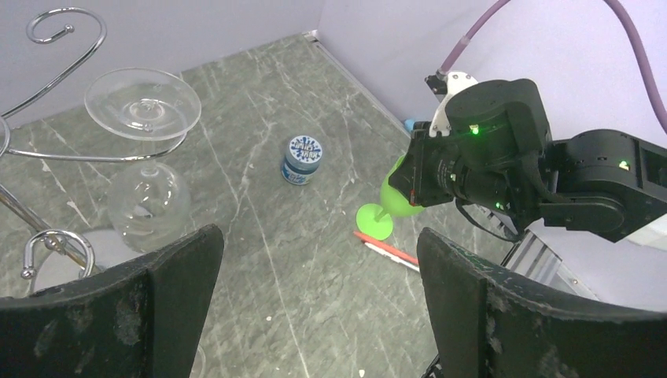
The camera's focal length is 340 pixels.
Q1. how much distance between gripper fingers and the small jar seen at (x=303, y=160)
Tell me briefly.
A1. That's about 0.430 m.

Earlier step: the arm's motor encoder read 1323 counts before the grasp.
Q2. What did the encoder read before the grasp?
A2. 1323 counts

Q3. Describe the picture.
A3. A black gripper holds a green stemmed object above a grey surface, with a small lidded jar, clear glasses on a metal rack and two more black jaws in the foreground.

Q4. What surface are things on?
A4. A grey, marble-look countertop

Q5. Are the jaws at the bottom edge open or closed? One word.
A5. Open

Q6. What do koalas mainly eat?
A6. Koalas mainly eat eucalyptus leaves.

